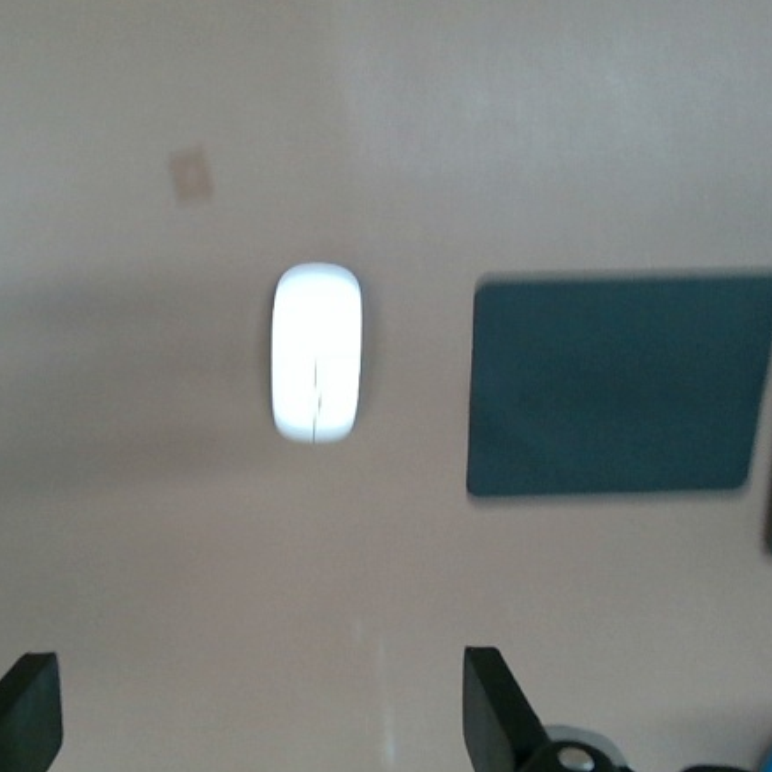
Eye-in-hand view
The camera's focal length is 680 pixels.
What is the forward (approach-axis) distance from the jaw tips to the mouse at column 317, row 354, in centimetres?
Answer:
28.8 cm.
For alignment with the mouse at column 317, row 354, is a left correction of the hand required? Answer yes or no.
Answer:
No.
